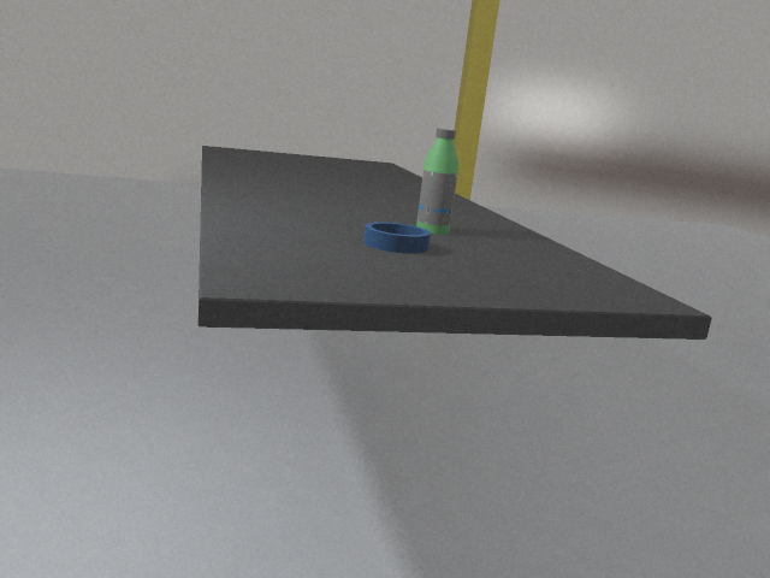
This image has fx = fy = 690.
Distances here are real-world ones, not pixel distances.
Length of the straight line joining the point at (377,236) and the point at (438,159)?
20.7 cm
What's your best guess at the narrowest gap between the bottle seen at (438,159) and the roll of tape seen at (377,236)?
8.6 cm
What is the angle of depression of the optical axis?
16 deg
